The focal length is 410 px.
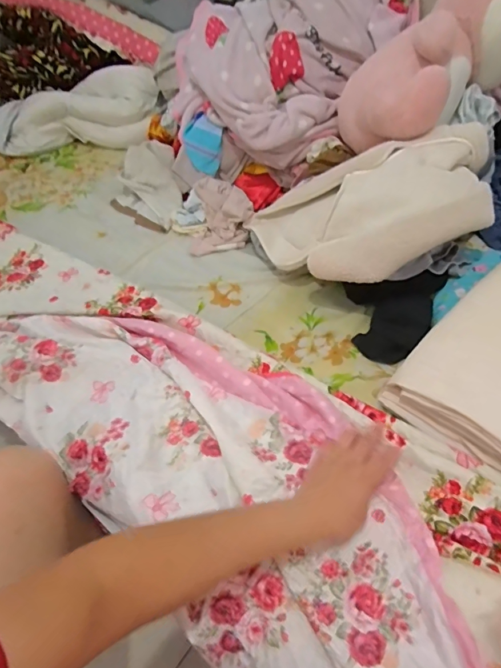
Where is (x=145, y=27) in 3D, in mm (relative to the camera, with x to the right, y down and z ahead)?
(-294, -857, 1136)

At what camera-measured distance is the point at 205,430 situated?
0.583 metres

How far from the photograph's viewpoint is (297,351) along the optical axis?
0.700 metres

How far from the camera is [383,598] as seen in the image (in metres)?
0.458

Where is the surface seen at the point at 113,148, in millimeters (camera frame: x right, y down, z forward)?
(-414, -563, 1237)

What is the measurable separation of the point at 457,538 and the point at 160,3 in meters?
1.385

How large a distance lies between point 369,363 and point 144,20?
1131 mm

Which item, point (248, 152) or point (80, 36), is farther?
point (80, 36)

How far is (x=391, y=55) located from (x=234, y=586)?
91.9 centimetres

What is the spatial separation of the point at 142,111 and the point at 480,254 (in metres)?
0.950

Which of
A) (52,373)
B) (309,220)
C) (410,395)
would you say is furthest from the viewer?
(309,220)

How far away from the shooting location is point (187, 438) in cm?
57.8

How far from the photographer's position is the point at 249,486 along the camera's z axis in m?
0.513

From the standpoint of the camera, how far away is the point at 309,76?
0.906 m

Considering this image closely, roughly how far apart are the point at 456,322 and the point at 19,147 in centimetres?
124.1

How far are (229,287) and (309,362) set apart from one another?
0.233 m

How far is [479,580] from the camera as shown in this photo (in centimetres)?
45.4

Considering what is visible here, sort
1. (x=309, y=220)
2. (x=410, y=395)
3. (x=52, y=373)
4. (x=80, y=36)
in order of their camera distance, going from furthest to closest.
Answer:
(x=80, y=36) → (x=309, y=220) → (x=52, y=373) → (x=410, y=395)

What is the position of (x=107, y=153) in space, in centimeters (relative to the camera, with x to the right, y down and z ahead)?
(-42.5, -53.5, 120.9)

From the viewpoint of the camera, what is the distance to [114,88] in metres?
1.173

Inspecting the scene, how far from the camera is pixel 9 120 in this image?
118.9cm

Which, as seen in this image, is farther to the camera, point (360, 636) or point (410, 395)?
point (410, 395)

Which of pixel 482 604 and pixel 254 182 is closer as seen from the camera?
pixel 482 604
